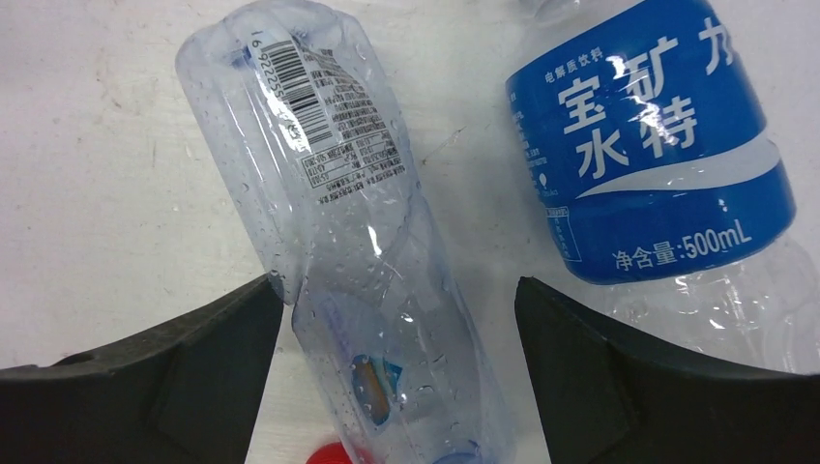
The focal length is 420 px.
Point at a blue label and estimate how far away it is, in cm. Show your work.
Pixel: (658, 173)
Endpoints: (600, 25), (695, 271)
Size in the image = sqrt((695 - 600)**2 + (271 - 25)**2) = 264 px
True size ~ 6.7 cm
Depth = focal length * true size / size in the image = 420 * 6.7 / 264 = 10.7 cm
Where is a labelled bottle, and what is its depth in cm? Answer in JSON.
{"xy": [291, 97], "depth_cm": 10.4}
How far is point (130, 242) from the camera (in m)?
0.163
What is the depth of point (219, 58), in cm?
10.4
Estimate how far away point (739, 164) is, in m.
0.101
